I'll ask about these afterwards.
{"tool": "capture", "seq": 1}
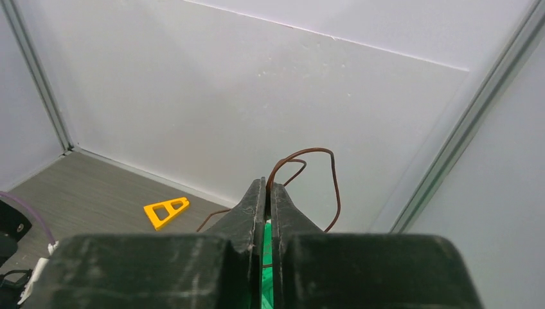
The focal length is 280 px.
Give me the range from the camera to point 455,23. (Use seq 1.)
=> Relative to the camera, point 455,23 sits at a depth of 48.7 cm.
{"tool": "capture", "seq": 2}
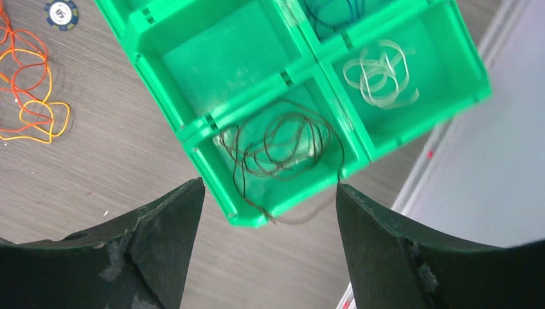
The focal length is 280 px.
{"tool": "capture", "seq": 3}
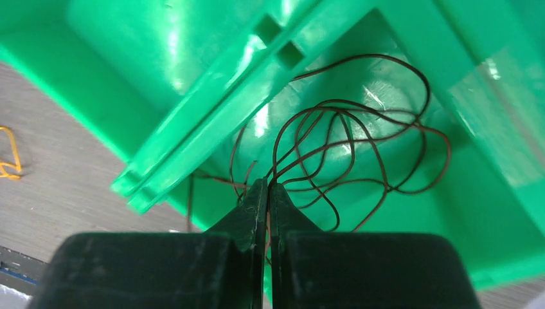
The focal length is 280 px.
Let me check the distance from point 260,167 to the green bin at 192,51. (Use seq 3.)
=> As the crow flies, point 260,167 to the green bin at 192,51 is 8.8 cm.
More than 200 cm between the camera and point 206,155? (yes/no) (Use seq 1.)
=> no
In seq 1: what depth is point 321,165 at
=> The camera sees point 321,165 at a depth of 74.9 cm.
